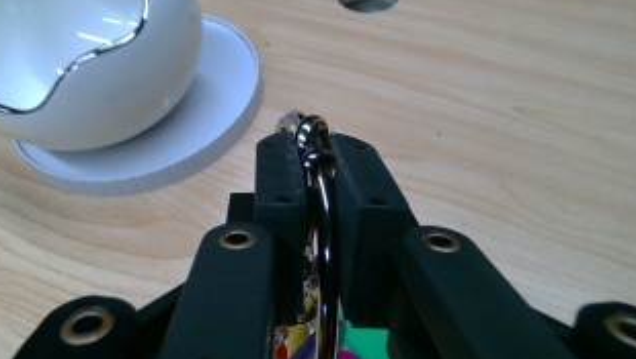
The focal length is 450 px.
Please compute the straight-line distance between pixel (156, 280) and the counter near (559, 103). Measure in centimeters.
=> 25.6 centimeters
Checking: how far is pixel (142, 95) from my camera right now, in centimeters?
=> 20.9 centimeters
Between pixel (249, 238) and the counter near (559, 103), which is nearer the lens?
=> Pixel (249, 238)
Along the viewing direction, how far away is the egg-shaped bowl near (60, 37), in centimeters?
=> 26.6 centimeters
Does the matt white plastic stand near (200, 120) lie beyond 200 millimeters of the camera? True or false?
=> True
